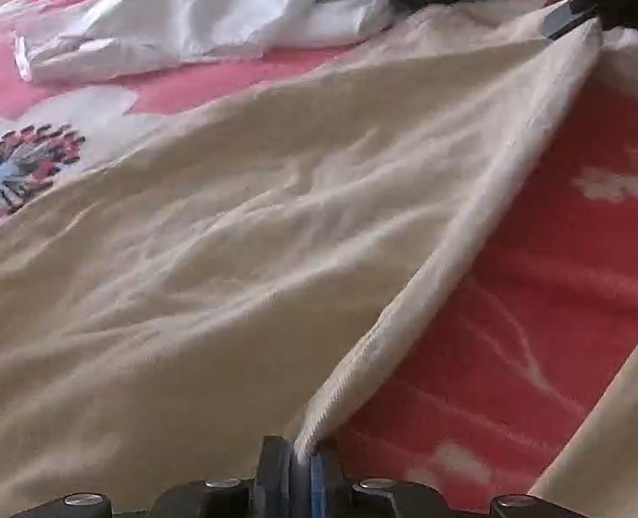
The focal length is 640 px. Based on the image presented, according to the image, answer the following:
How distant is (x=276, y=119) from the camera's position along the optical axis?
314 millimetres

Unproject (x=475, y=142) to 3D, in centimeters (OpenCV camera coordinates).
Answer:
(7.0, -5.3, 27.8)

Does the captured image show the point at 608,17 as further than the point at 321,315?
Yes

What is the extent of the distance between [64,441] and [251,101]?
0.207 metres

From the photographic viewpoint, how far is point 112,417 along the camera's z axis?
0.574 ft

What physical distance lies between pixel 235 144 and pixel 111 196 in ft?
0.212

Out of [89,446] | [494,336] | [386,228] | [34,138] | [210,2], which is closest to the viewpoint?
[89,446]

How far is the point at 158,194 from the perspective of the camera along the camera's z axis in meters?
0.281

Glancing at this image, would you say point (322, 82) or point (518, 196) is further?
point (322, 82)

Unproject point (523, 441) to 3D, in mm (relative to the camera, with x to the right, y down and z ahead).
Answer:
(57, 50, 165)

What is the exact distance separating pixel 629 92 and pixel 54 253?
1.060 ft

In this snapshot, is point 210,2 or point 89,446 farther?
point 210,2

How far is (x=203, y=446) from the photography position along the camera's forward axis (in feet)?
0.558

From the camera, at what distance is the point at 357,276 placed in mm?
214

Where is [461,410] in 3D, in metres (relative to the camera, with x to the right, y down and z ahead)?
(0.041, 0.043, 0.176)

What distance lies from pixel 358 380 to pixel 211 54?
33.7 cm

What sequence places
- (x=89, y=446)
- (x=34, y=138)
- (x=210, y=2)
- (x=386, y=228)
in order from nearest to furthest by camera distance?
(x=89, y=446) < (x=386, y=228) < (x=34, y=138) < (x=210, y=2)

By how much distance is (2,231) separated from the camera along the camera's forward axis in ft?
0.910

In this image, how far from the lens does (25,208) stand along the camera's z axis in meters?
0.291

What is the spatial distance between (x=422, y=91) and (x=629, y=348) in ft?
0.622

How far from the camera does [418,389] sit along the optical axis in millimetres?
184

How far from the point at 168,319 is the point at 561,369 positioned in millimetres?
129

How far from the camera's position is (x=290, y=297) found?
0.677ft
